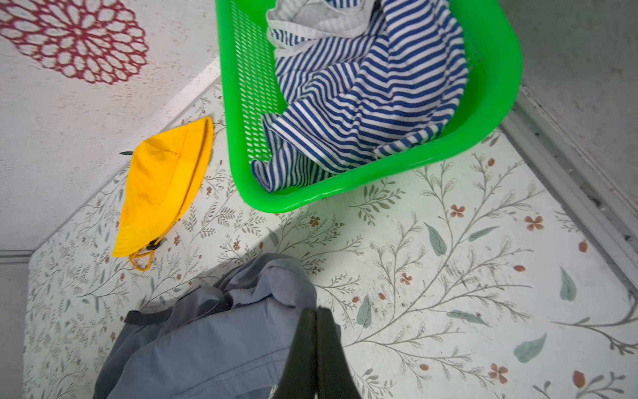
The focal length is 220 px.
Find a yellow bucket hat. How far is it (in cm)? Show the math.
Pixel: (171, 157)
Opposite edges: (132, 263), (182, 126)
Size in pixels = √((182 − 132)² + (263 − 126)²) = 146 px
Physical size ≈ 28.4 cm
Depth = focal length × physical size / size in pixels = 220 × 28.4 / 146 = 42.8 cm
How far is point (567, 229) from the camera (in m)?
0.20
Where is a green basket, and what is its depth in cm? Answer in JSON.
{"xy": [253, 97], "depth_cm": 29.8}
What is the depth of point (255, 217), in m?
0.35
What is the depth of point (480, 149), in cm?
23.8
